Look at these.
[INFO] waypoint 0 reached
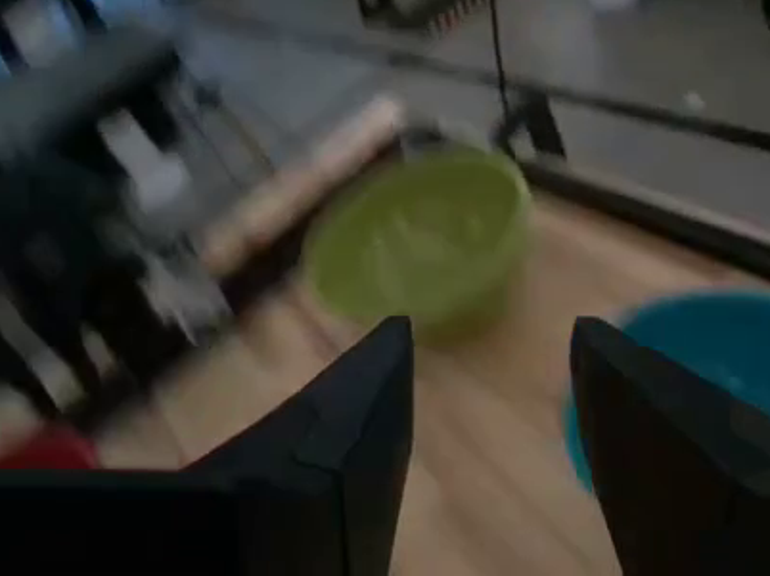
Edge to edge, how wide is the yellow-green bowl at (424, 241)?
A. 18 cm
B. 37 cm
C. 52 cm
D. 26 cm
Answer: A. 18 cm
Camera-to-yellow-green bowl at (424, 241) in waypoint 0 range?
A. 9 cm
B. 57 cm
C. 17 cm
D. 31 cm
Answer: B. 57 cm
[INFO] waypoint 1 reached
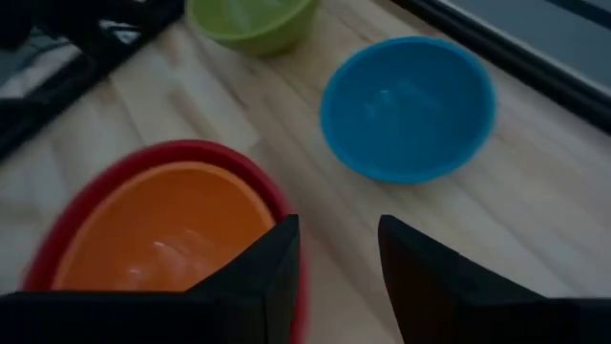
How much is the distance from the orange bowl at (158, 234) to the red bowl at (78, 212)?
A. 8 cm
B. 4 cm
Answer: A. 8 cm
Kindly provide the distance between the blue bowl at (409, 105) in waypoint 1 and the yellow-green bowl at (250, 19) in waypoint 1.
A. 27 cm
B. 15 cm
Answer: A. 27 cm
